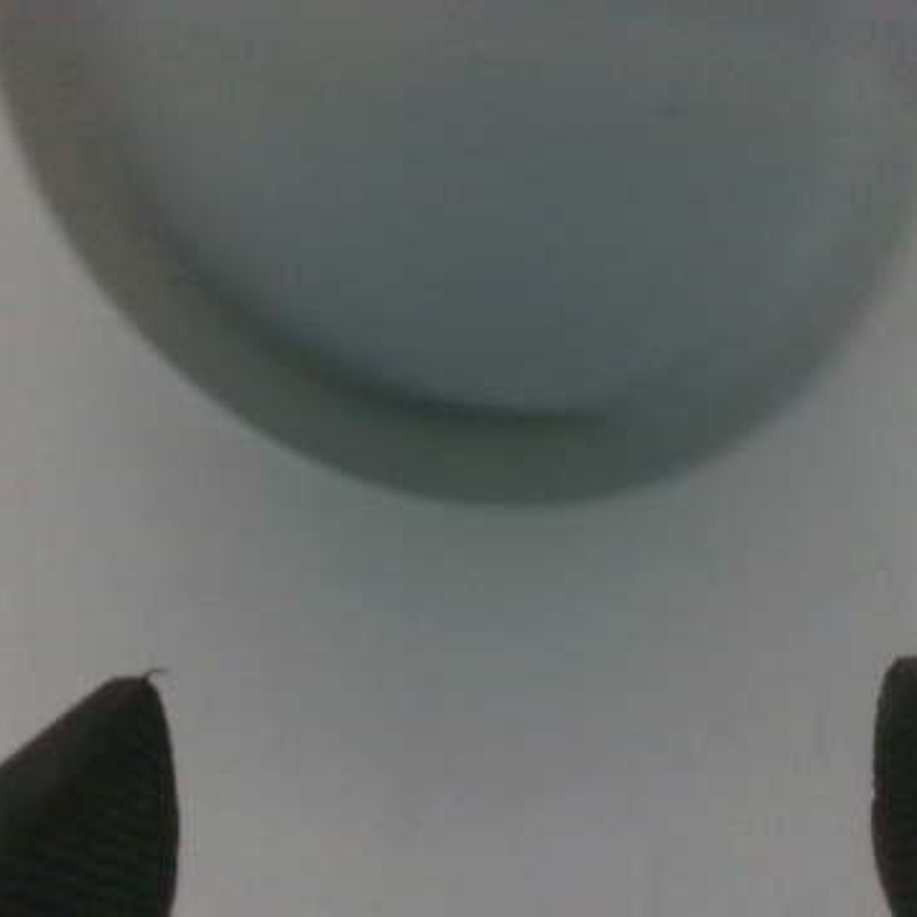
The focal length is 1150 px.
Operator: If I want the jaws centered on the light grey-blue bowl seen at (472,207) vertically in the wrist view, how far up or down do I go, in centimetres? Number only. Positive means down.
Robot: -3.5
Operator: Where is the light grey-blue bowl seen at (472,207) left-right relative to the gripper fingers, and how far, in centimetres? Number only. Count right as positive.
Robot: -0.6
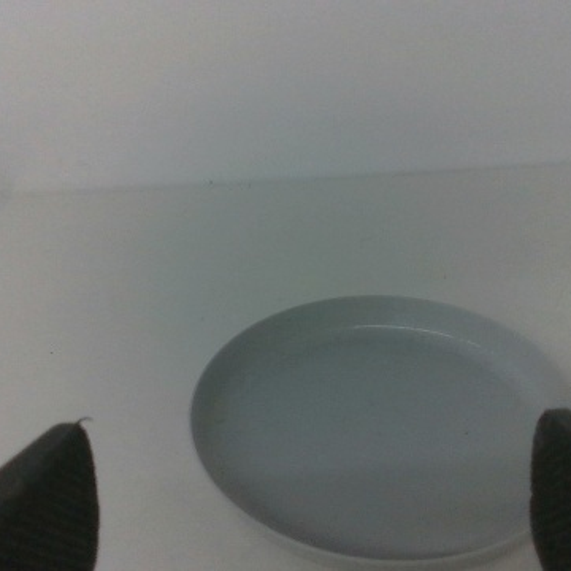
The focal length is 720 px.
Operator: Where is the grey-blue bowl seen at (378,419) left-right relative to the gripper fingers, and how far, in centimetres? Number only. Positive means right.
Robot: +4.1
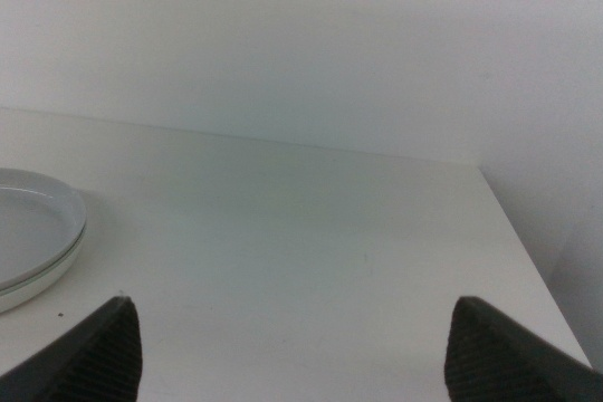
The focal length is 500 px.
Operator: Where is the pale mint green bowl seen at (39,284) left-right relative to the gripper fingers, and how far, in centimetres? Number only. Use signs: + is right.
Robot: -16.7
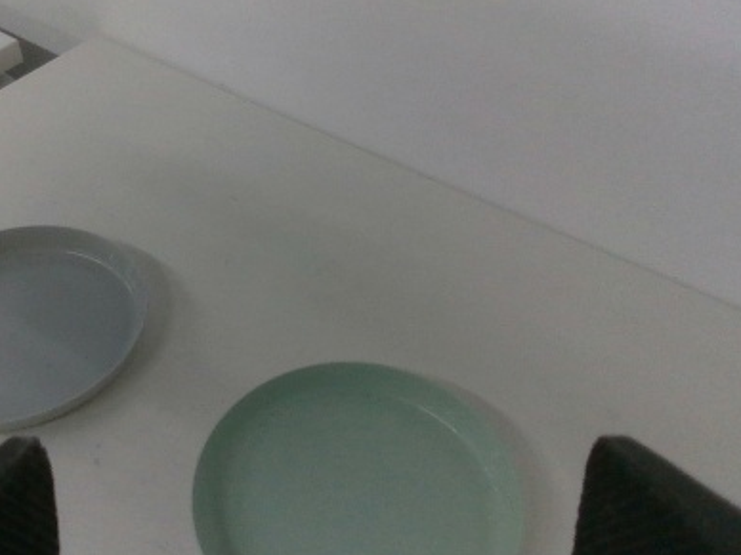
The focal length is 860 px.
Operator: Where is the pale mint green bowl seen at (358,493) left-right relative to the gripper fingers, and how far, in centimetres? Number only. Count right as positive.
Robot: +4.3
